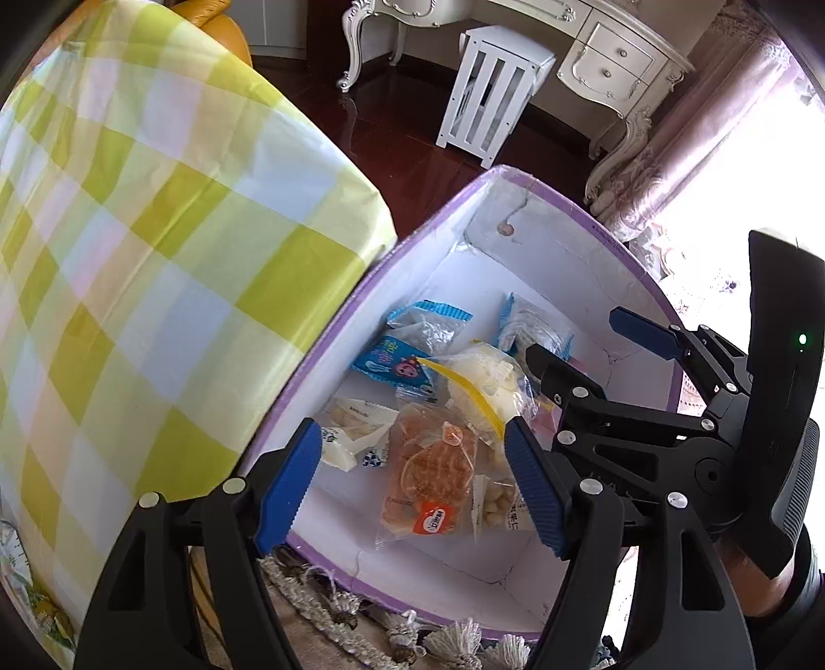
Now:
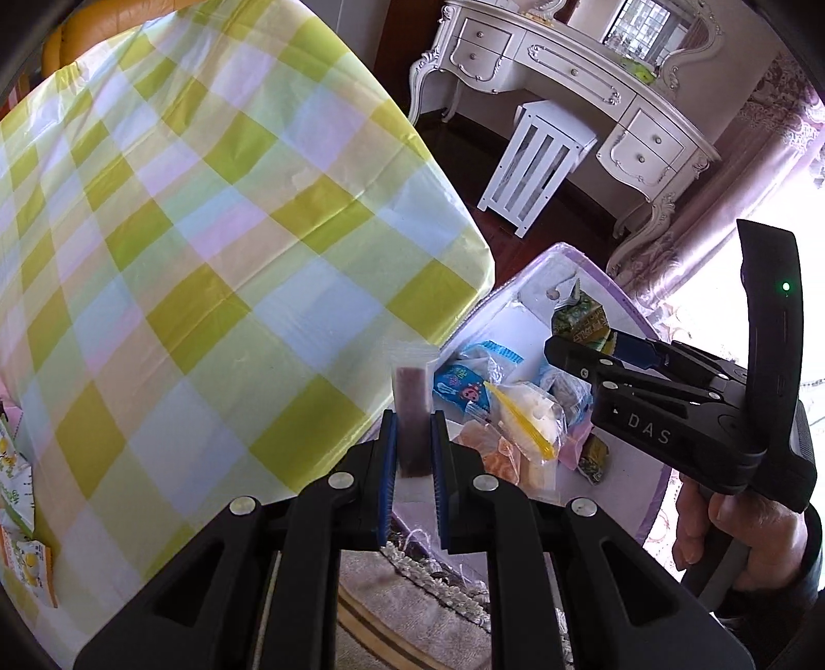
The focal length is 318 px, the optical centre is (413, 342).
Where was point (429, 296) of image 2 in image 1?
[290, 277]
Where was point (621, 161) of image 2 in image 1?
[585, 77]
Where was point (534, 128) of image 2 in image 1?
[482, 53]
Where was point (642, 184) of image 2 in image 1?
[612, 100]
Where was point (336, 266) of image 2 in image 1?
[186, 268]
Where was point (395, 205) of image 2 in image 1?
[253, 172]
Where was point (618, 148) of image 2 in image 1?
[580, 64]
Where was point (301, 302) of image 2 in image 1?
[153, 324]
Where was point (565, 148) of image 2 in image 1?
[520, 70]
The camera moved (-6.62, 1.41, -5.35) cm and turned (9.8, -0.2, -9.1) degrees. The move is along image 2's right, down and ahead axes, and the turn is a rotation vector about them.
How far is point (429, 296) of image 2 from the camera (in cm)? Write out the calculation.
Match in image 1: (290, 277)
Lens distortion: too large to triangulate
Depth by eye ≈ 20.3 cm
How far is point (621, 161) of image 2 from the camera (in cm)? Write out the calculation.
Match in image 1: (585, 77)
Lens distortion: too large to triangulate
Depth by eye ≈ 81.8 cm
